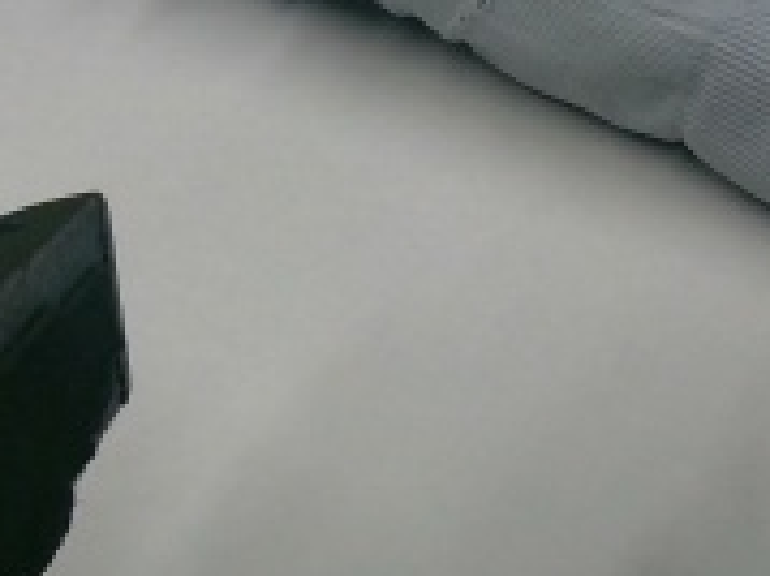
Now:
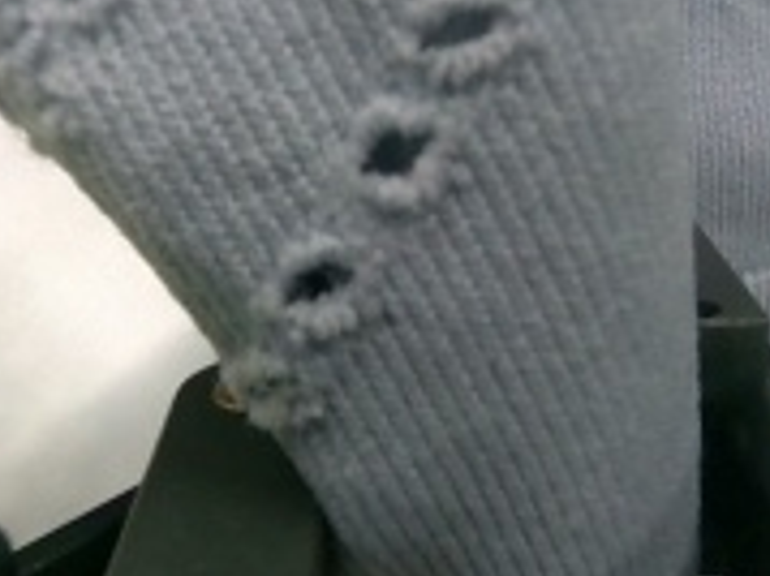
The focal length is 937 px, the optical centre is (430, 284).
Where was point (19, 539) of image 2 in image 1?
out of view
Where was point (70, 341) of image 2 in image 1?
out of view
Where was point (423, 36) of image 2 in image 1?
out of view
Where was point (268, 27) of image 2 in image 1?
out of view
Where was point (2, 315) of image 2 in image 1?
out of view
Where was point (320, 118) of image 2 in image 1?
out of view
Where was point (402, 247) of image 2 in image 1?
out of view
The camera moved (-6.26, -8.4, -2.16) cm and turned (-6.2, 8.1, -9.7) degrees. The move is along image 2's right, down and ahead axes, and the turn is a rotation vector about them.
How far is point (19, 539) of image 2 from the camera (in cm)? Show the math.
Match in image 1: out of view, so can't triangulate
Depth by eye ≈ 21.1 cm
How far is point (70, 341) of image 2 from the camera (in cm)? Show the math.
Match in image 1: out of view, so can't triangulate
Depth by eye ≈ 24.2 cm
